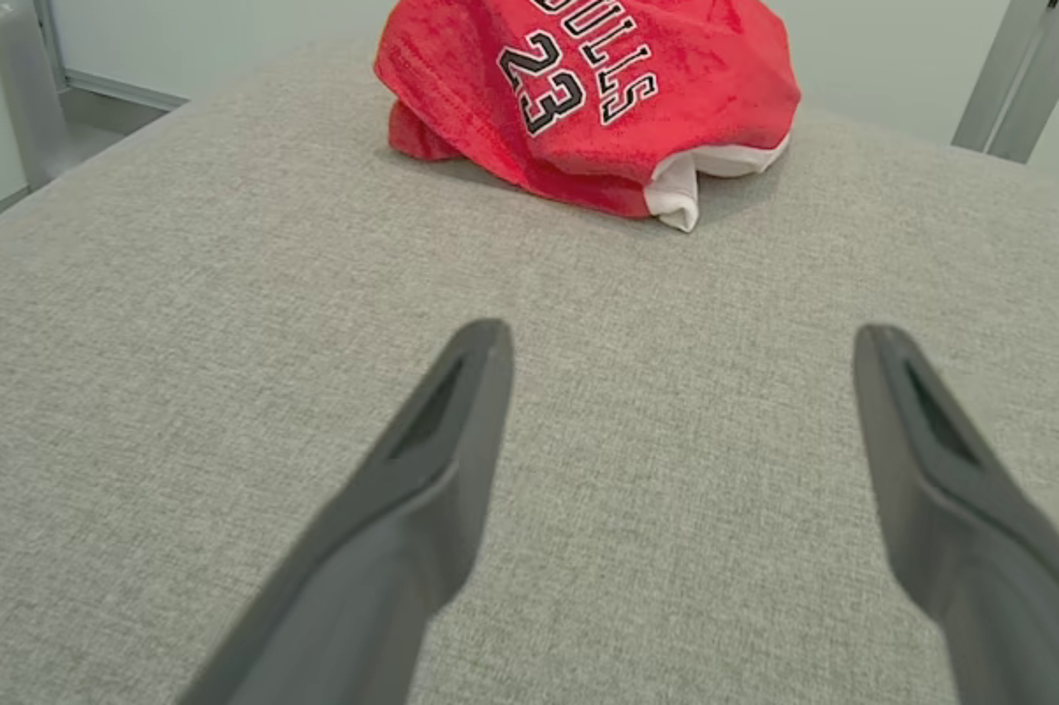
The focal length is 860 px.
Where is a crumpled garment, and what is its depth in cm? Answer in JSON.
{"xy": [586, 87], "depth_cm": 34.6}
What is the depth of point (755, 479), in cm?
26.3
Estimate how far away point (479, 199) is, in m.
0.35
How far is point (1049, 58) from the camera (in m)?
0.78
